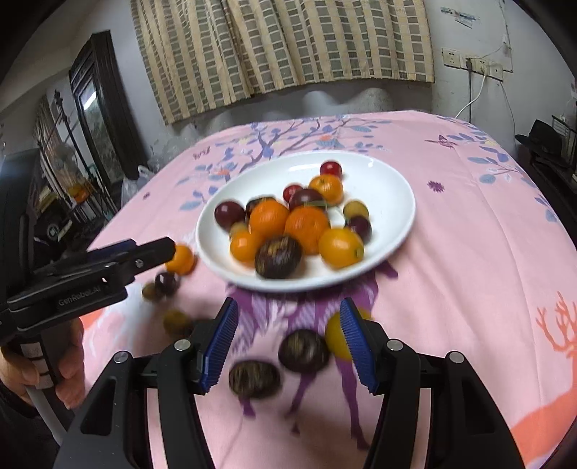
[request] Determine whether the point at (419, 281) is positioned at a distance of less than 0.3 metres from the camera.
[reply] yes
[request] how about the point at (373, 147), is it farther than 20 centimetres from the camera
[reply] yes
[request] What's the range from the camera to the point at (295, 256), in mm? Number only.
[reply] 174
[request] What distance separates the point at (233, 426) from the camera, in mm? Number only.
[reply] 121
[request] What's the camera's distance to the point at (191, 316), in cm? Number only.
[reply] 20.2
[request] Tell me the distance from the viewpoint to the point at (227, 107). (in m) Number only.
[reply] 0.991
